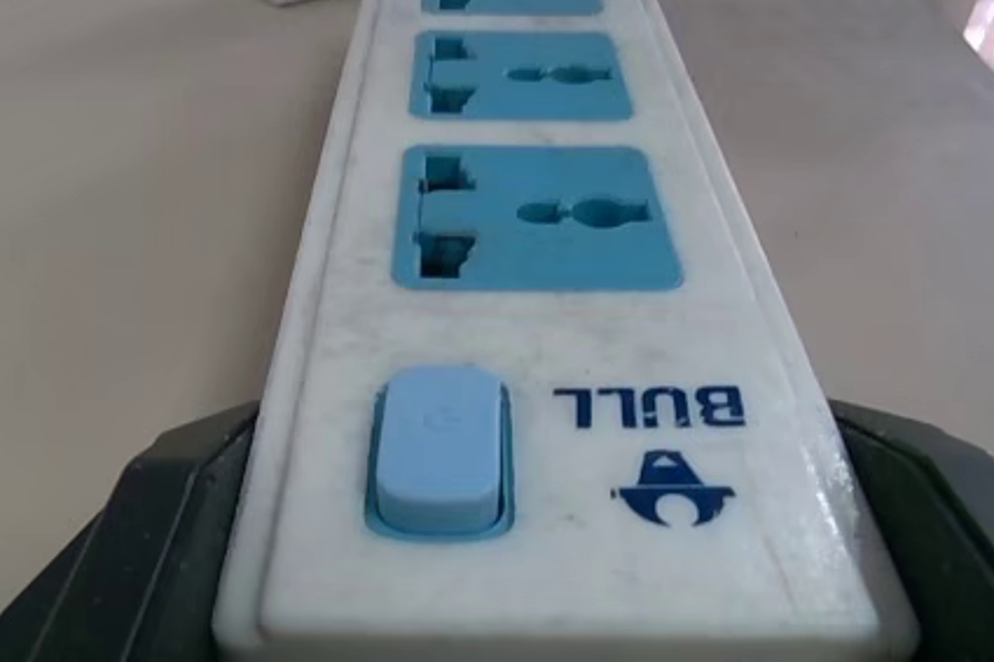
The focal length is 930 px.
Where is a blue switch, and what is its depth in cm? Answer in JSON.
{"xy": [438, 473], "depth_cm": 8.0}
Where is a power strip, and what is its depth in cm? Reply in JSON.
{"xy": [560, 562], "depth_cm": 7.7}
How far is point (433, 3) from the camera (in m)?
0.173
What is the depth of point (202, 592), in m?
0.074
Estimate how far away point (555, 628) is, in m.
0.073
